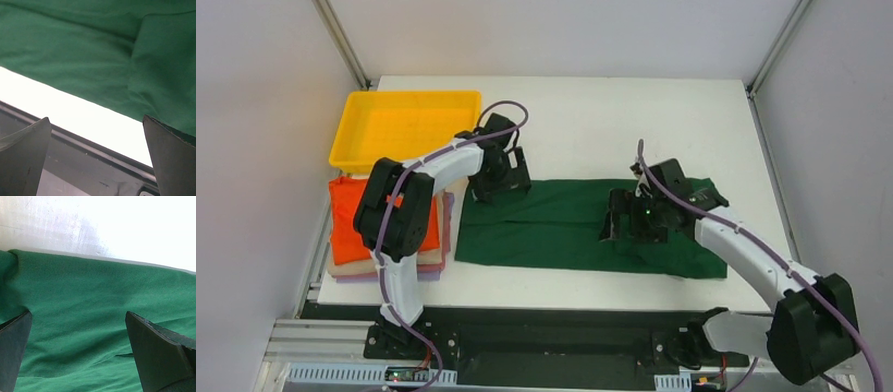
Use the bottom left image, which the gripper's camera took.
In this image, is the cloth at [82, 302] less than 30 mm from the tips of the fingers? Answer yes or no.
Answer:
Yes.
